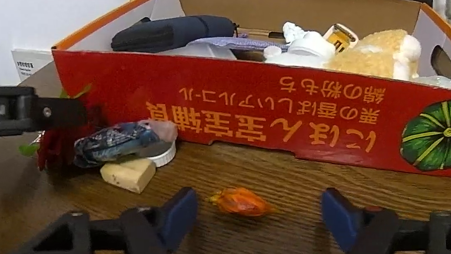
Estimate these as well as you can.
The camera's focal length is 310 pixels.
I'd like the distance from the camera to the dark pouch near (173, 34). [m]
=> 0.240 m
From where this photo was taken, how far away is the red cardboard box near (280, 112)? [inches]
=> 7.2 in
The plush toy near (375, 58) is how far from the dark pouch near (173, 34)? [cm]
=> 15.9 cm
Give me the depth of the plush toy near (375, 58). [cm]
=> 18.4 cm
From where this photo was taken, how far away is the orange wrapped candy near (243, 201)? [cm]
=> 16.2 cm
